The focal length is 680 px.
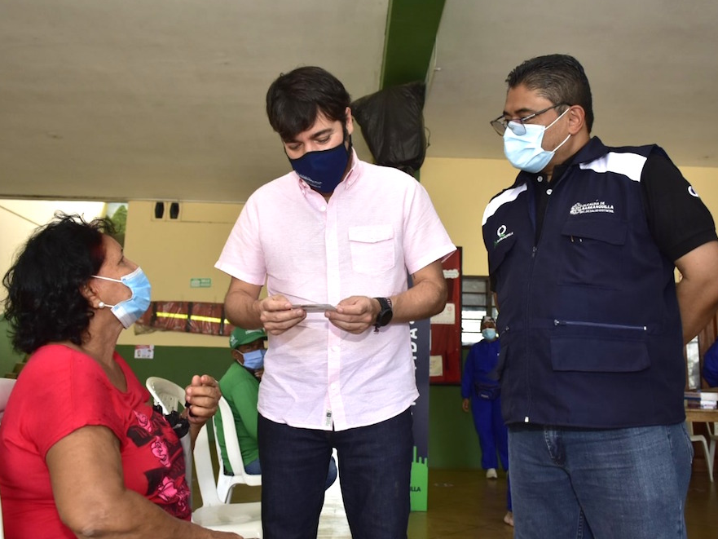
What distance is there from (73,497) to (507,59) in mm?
5108

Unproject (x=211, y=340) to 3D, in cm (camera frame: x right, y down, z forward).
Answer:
(-210, 101, 978)

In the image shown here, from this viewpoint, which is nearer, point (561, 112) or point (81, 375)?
point (81, 375)

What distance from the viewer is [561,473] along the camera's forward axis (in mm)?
1615

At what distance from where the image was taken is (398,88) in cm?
471

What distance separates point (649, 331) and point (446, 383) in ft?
21.7

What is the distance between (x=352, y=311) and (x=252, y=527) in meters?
1.28

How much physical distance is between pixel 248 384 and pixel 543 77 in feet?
7.10

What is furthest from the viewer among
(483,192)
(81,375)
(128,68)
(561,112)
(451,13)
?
(483,192)

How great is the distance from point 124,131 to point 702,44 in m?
5.51

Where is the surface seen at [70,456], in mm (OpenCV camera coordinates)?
(-541, 350, 1297)

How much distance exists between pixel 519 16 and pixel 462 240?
347 cm

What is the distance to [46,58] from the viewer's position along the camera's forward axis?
5.65 meters

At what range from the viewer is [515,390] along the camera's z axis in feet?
5.43

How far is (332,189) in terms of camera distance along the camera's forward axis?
188 cm

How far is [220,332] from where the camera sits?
9.78 meters

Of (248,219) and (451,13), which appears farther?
(451,13)

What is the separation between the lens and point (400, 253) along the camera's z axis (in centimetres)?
189

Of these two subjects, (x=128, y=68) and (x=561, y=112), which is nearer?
(x=561, y=112)

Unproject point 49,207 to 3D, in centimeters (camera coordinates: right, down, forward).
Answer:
(-554, -111, 1235)

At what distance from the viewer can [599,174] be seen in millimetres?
1647

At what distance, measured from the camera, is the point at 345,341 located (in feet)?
5.87

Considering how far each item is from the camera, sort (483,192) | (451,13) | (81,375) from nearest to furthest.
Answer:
1. (81,375)
2. (451,13)
3. (483,192)
